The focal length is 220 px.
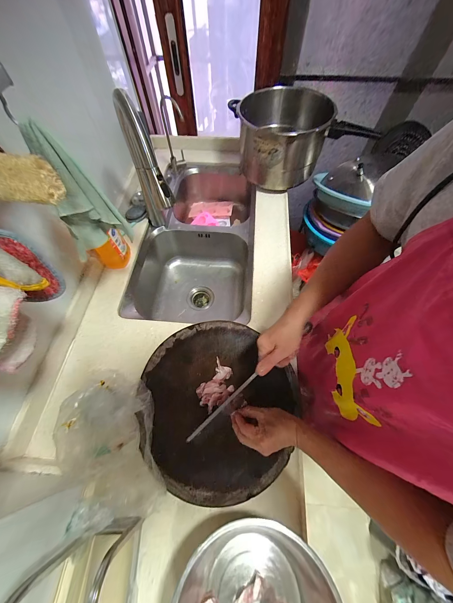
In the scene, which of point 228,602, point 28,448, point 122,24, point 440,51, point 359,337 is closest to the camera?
point 359,337

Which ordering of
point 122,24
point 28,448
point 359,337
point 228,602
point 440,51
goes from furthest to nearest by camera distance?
point 440,51 → point 122,24 → point 28,448 → point 228,602 → point 359,337

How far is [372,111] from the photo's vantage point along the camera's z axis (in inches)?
34.24

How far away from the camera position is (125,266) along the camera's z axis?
724 millimetres

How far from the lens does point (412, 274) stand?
0.225 metres

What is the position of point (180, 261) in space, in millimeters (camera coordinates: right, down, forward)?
(-197, -172, 955)

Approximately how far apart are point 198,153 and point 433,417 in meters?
1.205

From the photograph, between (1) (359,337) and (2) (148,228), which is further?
(2) (148,228)

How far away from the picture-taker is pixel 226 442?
458 mm

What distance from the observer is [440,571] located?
23.7 centimetres

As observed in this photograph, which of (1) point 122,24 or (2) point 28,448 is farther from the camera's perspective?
(1) point 122,24

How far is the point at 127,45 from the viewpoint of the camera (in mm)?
705

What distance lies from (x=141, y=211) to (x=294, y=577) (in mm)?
1014

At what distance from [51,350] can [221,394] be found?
43.6 centimetres

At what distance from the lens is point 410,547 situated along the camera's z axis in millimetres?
261

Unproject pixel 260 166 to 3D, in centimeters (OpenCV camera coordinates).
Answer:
(12.1, -47.8, 77.7)

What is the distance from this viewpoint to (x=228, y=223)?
1.052 meters

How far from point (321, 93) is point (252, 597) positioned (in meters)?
1.368

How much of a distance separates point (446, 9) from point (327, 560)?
6.648 feet

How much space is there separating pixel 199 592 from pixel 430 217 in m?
0.664

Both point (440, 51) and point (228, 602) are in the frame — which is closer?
point (228, 602)

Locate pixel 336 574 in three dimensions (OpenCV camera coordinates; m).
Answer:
(0.447, 1.112, 0.896)

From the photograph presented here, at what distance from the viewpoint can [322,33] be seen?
74.7 centimetres
